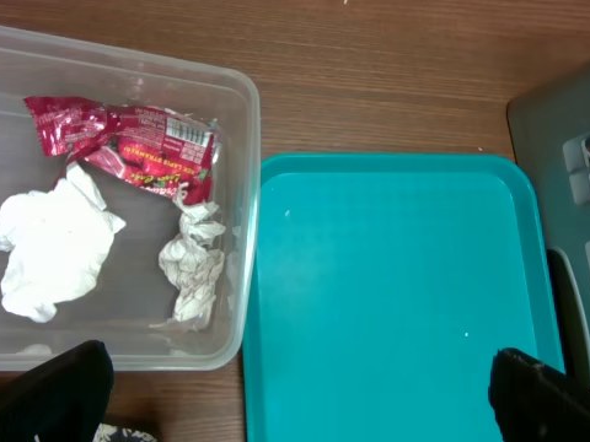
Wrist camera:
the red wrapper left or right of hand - Left
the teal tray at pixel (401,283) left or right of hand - Right
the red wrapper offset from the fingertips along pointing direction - 23.7 cm
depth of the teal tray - 36.8 cm
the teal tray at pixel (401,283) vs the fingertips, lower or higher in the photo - Higher
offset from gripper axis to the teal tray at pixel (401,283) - 9.1 cm to the right / 14.0 cm down
